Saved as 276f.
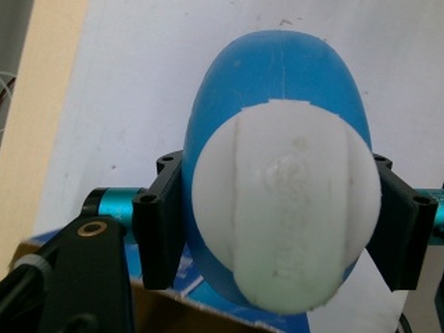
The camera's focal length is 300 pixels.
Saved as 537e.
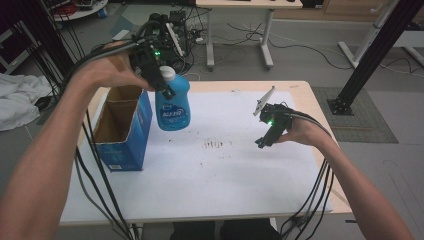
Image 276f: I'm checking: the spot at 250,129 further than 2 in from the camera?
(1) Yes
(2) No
1
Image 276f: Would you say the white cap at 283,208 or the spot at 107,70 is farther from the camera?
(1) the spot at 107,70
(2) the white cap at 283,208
1
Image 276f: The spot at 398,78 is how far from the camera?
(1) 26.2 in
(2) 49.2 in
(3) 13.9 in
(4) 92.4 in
3
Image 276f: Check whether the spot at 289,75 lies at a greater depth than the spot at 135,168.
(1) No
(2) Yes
1
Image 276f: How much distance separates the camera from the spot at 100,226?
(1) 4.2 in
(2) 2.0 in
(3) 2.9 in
3
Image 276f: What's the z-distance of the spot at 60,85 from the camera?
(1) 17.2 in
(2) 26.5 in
1
